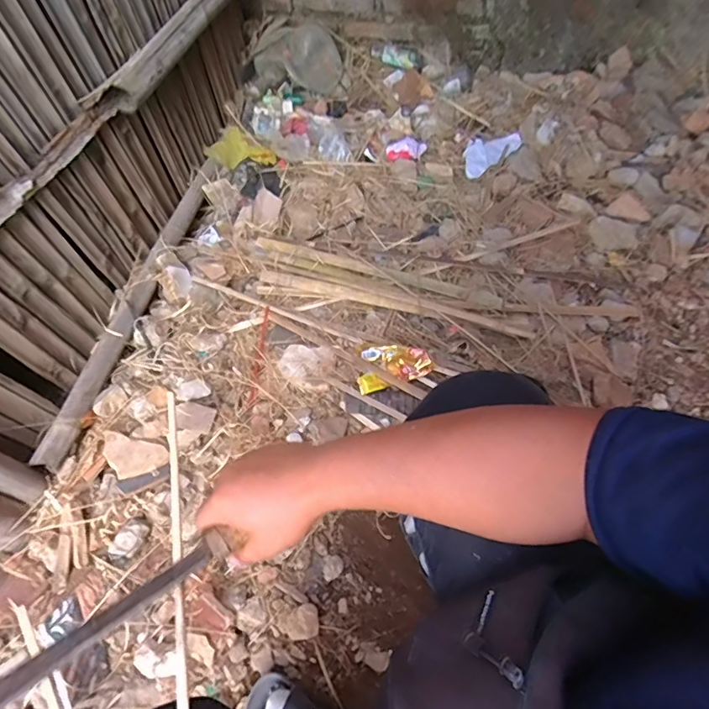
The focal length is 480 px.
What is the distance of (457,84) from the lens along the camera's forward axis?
4.558 feet

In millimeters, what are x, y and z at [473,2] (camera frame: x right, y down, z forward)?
(337, -997, 1354)

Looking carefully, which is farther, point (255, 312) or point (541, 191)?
point (541, 191)

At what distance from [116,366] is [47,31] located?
1.875 ft

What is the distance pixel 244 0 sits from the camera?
1.456 m

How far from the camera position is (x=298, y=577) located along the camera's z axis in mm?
760

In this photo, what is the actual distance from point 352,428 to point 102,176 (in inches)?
27.13

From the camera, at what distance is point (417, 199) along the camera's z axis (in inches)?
45.86

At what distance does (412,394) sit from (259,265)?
0.470 m

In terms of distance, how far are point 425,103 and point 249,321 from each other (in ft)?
2.814

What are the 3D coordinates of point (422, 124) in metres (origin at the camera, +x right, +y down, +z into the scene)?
(0.189, -0.633, 1.317)

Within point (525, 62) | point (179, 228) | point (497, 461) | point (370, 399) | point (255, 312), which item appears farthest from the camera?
point (525, 62)

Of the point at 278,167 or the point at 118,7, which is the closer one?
the point at 118,7

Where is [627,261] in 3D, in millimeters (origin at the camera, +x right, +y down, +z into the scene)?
(593, -202, 1040)

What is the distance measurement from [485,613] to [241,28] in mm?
1636

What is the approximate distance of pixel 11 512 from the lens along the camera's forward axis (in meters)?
0.749

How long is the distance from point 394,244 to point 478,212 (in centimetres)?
22.7

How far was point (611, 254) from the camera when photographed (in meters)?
1.042

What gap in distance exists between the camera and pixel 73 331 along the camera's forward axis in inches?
35.09

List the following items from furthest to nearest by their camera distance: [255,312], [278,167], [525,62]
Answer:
1. [525,62]
2. [278,167]
3. [255,312]

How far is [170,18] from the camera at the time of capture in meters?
1.077

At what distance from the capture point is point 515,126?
129.1 centimetres

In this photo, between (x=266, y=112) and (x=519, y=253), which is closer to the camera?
(x=519, y=253)
